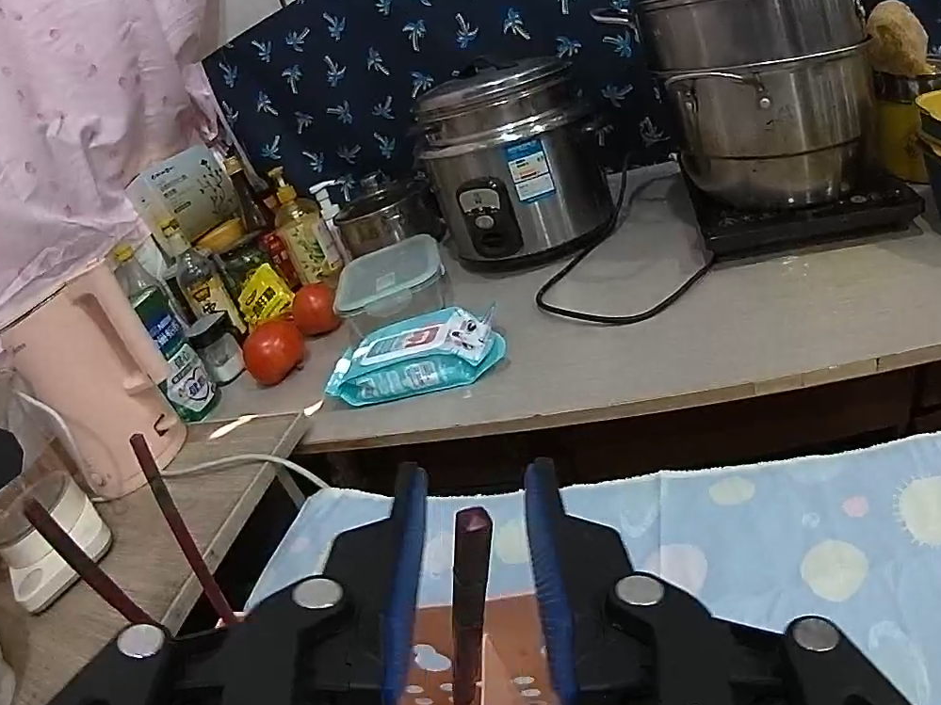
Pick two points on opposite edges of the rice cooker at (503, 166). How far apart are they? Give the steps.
Real size ≈ 23.2 cm
Edge pixels: (437, 194), (596, 128)
Apparent size = sqrt((596 - 437)^2 + (194 - 128)^2) = 172 px
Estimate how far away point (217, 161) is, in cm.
108.2
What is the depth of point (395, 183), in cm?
100.9
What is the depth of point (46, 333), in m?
0.49
